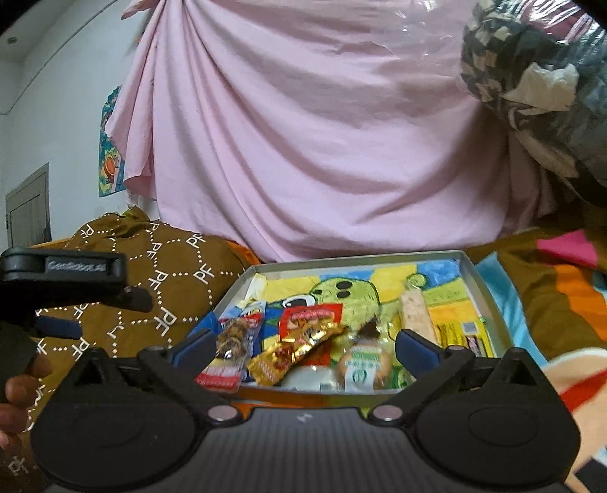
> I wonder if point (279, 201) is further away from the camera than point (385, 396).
yep
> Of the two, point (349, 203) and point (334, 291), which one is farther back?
Between point (349, 203) and point (334, 291), the more distant from the lens is point (349, 203).
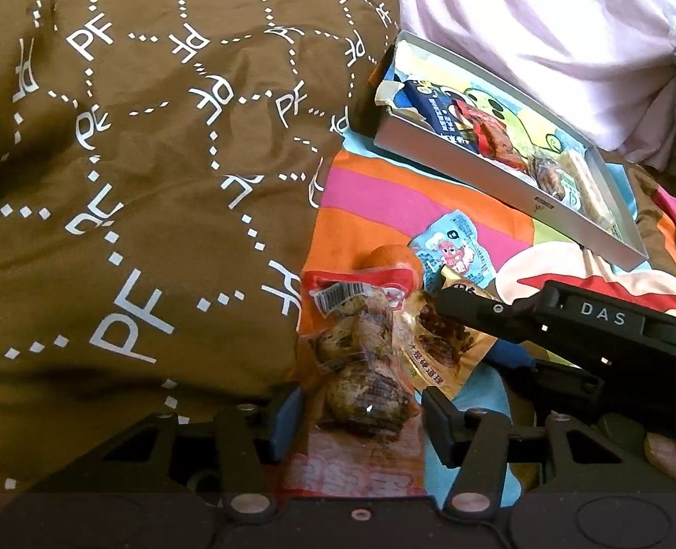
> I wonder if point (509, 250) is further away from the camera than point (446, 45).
nope
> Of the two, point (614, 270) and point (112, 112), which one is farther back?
Between point (614, 270) and point (112, 112), the more distant from the lens is point (614, 270).
